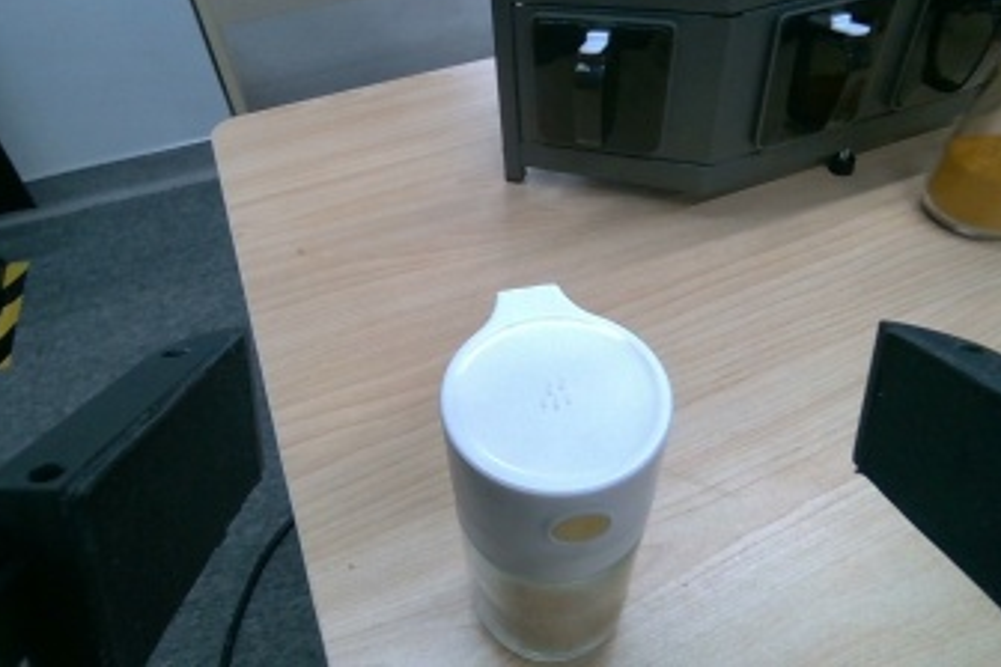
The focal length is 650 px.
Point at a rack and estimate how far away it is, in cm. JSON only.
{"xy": [752, 87], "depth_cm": 45.6}
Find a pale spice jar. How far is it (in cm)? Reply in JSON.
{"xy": [552, 468], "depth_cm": 19.3}
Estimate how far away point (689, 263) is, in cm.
48.2
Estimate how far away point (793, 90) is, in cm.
47.2
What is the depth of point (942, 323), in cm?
42.6
